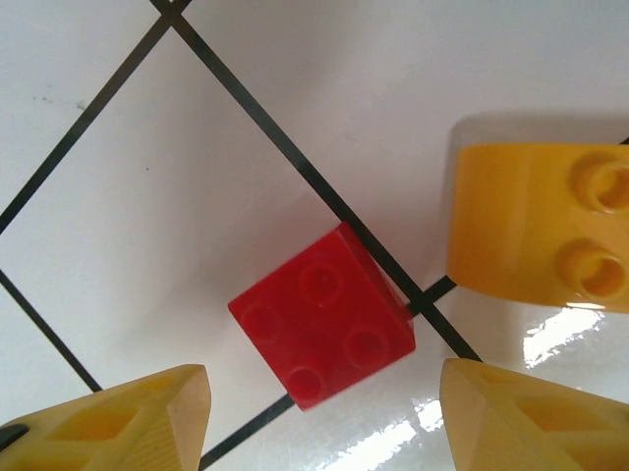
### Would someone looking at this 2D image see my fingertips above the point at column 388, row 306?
no

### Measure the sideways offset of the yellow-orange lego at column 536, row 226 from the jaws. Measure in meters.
right: 0.042 meters

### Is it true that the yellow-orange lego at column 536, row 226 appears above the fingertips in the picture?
yes

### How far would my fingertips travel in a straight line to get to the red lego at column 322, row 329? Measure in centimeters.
about 1.7 centimeters

